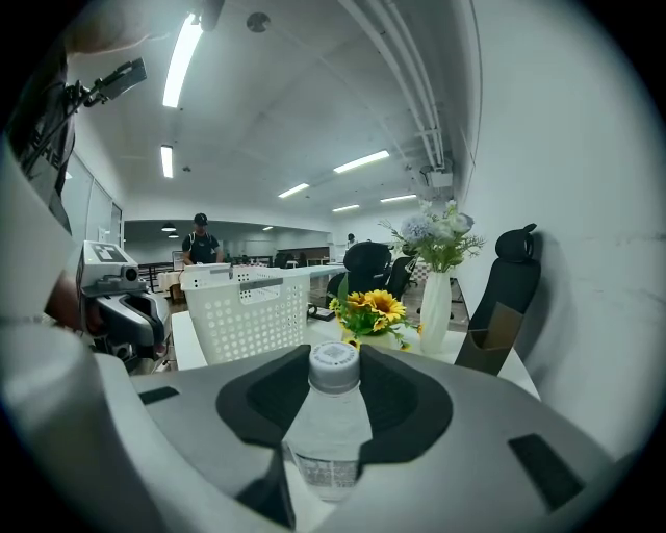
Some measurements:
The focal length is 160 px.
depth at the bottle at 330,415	21cm
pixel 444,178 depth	313cm
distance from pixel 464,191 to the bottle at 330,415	396cm
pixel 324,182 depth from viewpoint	511cm
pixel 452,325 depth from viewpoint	197cm
